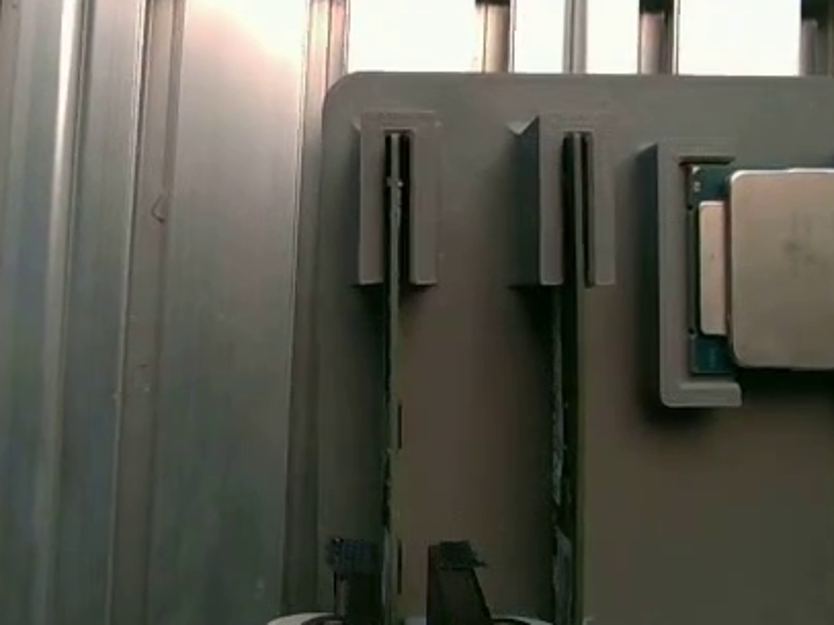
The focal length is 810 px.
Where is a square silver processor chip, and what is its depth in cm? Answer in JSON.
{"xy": [814, 234], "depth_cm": 17.1}
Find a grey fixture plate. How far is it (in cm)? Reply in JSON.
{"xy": [814, 535], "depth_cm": 18.2}
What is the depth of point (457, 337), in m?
0.18
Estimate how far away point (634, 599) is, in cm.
18.1
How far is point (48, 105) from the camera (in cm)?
19.5
